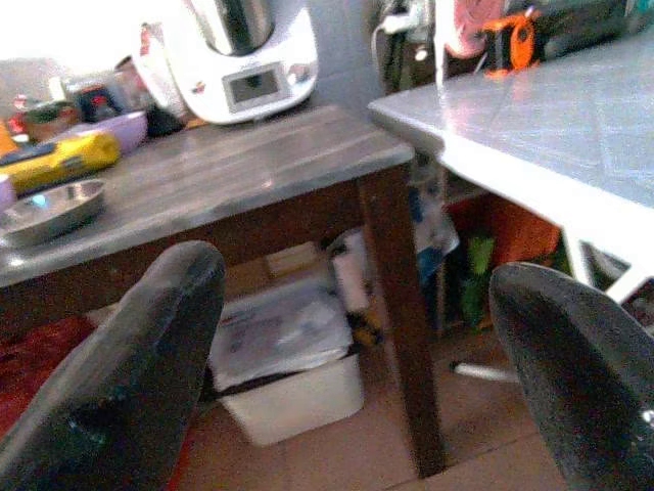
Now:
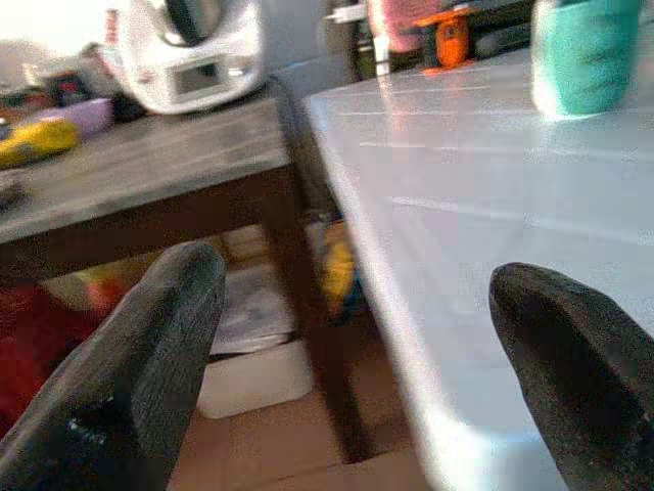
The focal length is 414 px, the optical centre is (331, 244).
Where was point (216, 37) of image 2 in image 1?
[269, 46]
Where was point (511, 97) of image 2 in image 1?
[635, 86]
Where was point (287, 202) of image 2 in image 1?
[402, 200]
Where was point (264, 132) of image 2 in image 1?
[366, 131]
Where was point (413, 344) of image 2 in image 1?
out of view
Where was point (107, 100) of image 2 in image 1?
[143, 114]
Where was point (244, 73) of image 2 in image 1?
[301, 80]
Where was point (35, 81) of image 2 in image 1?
[65, 96]
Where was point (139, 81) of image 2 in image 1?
[192, 90]
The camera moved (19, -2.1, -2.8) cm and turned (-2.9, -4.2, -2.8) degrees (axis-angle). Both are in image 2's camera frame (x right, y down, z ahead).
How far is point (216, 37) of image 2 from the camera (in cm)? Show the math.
Match in image 1: (269, 46)
Lens distortion: small
Without the rotation = (269, 46) rotated by (2.9, 4.2, 2.8) degrees = (309, 19)
Parallax in x = 309 - 216 = 93 px
Pixels from centre = 309 - 331 = -22 px
Depth = (focal length · move right - pixels from centre · move ahead) / parallax = (414 · 19 - (-22) · (-2.8)) / 93 = (7866 - 61.6) / 93 = 7804.4 / 93 = 83.9 cm
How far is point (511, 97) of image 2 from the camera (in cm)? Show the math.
Match in image 1: (635, 86)
Lens distortion: small
Without the rotation = (635, 86) rotated by (2.9, 4.2, 2.8) degrees = (700, 68)
Parallax in x = 700 - 511 = 189 px
Pixels from centre = 700 - 331 = 369 px
Depth = (focal length · move right - pixels from centre · move ahead) / parallax = (414 · 19 - 369 · (-2.8)) / 189 = (7866 - (-1033.2)) / 189 = 8899.2 / 189 = 47.1 cm
